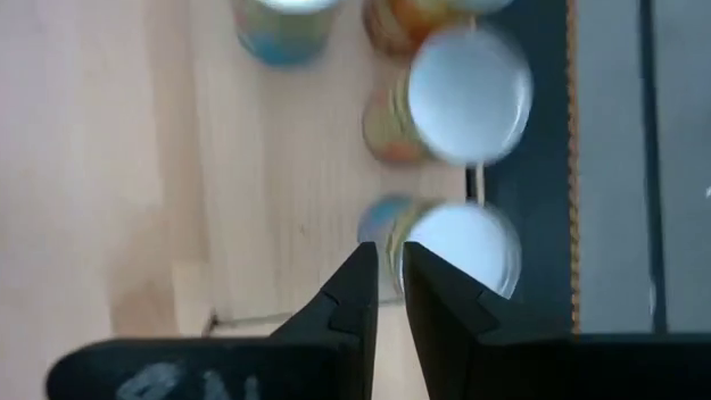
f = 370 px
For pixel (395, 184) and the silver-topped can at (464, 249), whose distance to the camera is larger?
Of pixel (395, 184) and the silver-topped can at (464, 249), the one sitting further away is pixel (395, 184).
